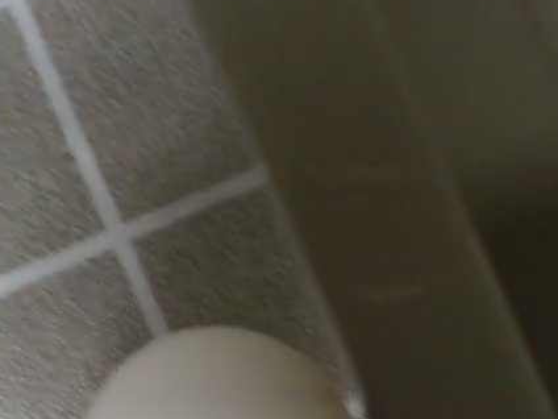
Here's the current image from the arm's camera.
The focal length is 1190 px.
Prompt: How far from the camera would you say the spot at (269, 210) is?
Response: Roughly 186 millimeters from the viewpoint.

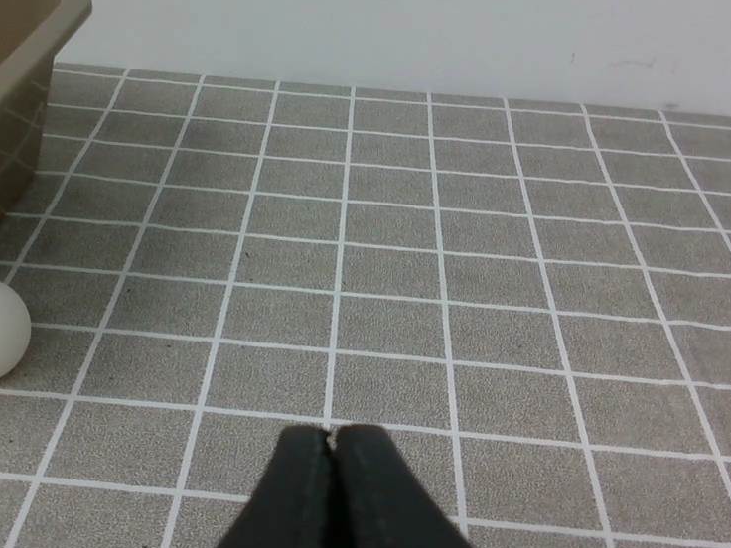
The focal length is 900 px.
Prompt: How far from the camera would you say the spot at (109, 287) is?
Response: Roughly 391 millimeters from the viewpoint.

